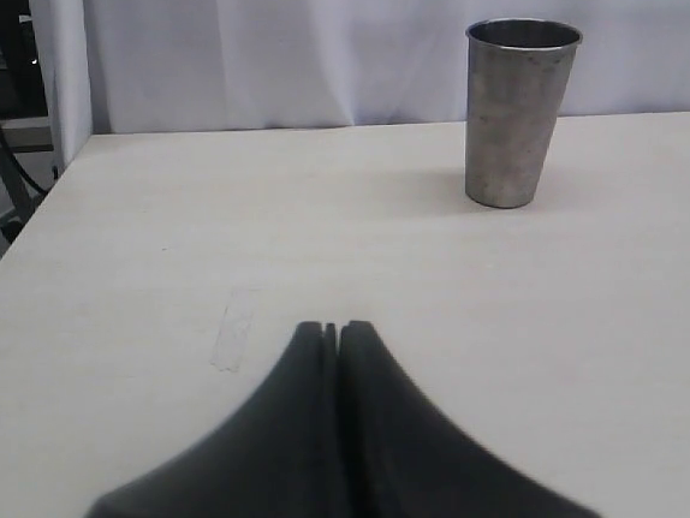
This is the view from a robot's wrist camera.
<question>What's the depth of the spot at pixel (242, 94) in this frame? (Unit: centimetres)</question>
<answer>64.3 cm</answer>
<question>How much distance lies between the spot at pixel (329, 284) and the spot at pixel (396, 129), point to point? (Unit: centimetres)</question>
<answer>29.1 cm</answer>
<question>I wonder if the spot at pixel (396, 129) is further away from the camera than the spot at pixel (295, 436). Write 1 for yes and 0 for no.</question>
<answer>1</answer>
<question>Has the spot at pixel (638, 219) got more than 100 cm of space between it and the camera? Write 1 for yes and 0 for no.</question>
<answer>0</answer>
